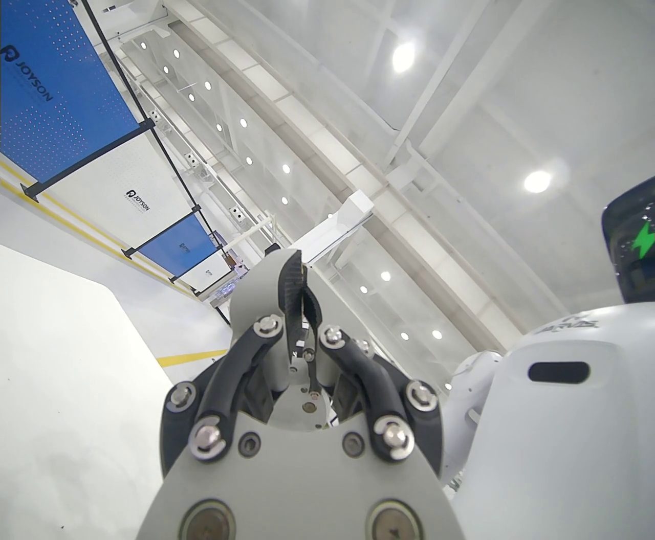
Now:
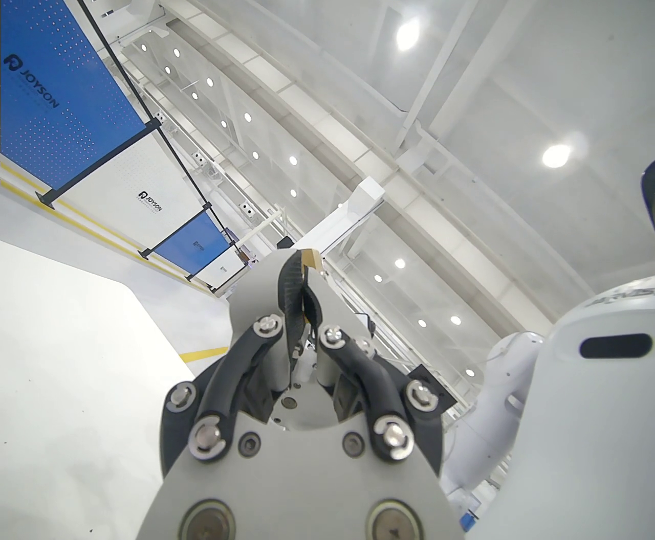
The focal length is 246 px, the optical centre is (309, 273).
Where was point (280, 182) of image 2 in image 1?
[271, 189]
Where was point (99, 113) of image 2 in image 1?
[92, 109]
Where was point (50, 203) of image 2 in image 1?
[34, 196]
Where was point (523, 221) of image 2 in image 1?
[504, 241]
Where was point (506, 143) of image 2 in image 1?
[491, 167]
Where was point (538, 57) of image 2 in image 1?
[525, 87]
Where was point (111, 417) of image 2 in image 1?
[87, 420]
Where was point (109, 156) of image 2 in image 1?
[99, 153]
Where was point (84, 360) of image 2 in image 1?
[63, 362]
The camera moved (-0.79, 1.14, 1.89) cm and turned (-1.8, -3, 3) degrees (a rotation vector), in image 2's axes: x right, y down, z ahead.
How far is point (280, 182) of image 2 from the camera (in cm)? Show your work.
Match in image 1: (271, 189)
Lens distortion: small
Corrected for the turn = (271, 189) rotated by (1.8, 3, -3) degrees = (279, 183)
Shift in x = 279 − 280 = -1 px, too small to triangulate
Depth ≈ 727.2 cm
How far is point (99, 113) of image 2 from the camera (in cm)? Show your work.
Match in image 1: (92, 109)
Lens distortion: too large to triangulate
Depth ≈ 157.5 cm
